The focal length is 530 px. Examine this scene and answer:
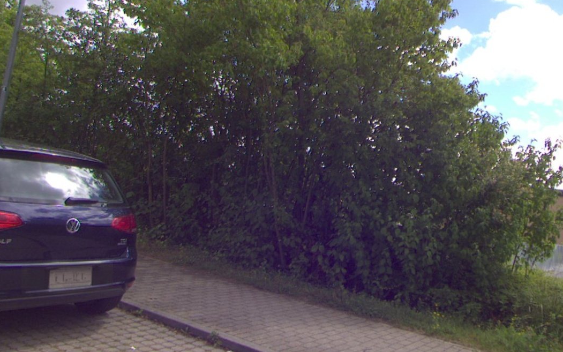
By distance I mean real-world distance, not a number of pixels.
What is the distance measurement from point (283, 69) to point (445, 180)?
2488mm

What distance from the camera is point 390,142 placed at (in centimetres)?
693

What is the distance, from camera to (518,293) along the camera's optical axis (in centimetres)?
630

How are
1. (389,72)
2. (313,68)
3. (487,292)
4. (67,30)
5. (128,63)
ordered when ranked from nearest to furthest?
1. (487,292)
2. (389,72)
3. (313,68)
4. (128,63)
5. (67,30)

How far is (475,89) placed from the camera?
24.7 ft

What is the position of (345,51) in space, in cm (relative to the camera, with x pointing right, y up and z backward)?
(83, 152, -668)

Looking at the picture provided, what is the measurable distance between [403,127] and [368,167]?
98cm

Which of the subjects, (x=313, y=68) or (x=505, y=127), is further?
(x=313, y=68)

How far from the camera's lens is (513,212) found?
6416mm

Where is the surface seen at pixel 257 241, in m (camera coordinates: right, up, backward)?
(-0.35, -1.00, -8.46)

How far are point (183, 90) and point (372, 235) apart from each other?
5548mm

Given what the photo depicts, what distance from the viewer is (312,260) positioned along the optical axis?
26.3 ft

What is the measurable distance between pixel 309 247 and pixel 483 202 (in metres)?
2.66

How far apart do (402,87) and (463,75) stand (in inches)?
42.7

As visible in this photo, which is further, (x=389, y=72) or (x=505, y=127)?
(x=505, y=127)

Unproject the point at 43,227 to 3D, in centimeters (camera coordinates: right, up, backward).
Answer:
(-171, -37, -415)

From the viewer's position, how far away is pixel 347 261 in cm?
755

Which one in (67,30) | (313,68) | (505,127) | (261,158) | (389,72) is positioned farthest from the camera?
(67,30)

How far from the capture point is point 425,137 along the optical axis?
716 cm

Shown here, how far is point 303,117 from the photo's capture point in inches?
335

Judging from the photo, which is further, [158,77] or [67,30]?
[67,30]

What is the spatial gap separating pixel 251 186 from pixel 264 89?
2.15 metres

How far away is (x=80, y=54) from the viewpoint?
10859mm
